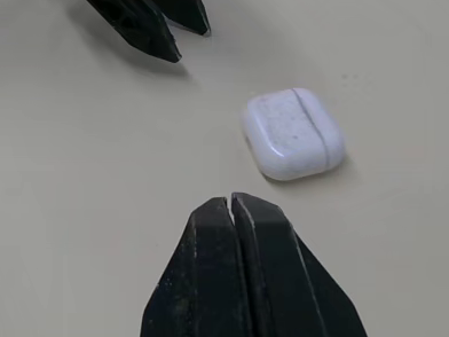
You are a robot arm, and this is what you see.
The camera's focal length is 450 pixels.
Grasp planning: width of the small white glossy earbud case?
approximately 0.044 m
